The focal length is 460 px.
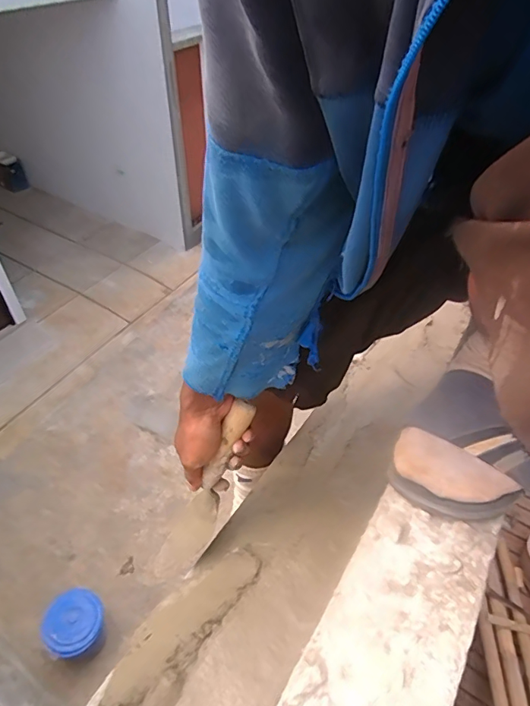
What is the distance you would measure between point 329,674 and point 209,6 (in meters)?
0.446

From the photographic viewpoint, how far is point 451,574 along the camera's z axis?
1.322 ft

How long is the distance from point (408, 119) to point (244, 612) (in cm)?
54.9

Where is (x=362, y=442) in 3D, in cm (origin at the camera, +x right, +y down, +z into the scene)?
(15.2, 13.9, 71.4)

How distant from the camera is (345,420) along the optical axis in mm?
770

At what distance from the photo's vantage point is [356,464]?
685 millimetres

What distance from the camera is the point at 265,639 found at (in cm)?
52.8

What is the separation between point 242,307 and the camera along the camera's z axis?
42.4cm

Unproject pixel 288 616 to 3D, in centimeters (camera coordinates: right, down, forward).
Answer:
(2.7, 31.2, 54.1)

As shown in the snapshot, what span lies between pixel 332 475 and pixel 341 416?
0.413 ft

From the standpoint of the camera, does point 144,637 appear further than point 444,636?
Yes

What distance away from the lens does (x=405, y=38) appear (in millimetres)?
177

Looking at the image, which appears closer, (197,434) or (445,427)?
(445,427)

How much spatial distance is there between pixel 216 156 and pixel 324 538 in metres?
0.492

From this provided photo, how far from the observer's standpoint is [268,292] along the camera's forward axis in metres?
0.408

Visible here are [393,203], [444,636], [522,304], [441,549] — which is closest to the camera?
[522,304]

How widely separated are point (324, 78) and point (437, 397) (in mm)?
350

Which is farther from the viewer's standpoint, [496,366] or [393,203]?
[393,203]

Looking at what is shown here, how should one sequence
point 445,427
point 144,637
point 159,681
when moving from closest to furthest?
1. point 445,427
2. point 159,681
3. point 144,637

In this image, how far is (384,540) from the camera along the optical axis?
0.416 metres

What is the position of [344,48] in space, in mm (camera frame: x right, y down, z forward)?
(36, -136, 205)

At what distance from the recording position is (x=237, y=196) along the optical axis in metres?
0.319

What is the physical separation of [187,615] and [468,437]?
1.298 feet
